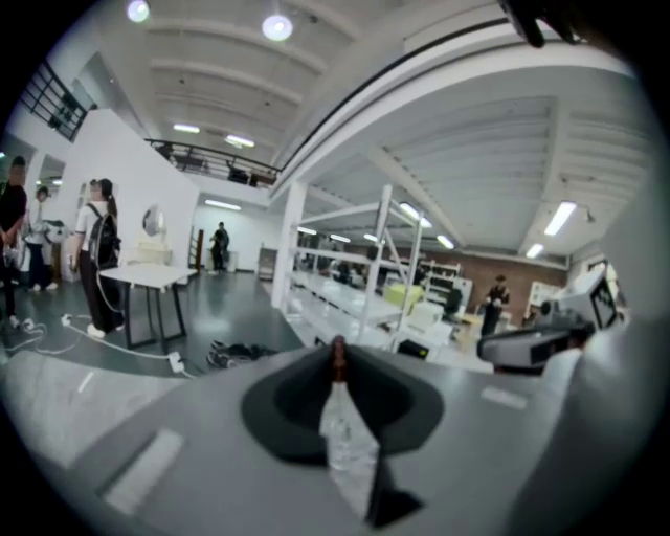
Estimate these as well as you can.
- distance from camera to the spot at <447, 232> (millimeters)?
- About 4056 mm
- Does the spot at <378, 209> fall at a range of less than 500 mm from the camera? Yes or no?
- No
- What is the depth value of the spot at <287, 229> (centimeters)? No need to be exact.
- About 265 cm
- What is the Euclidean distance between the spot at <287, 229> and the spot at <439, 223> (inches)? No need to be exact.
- About 140 in
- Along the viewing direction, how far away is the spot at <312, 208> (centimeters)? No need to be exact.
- About 491 cm
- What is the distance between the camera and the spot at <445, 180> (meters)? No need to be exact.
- About 1.95 m
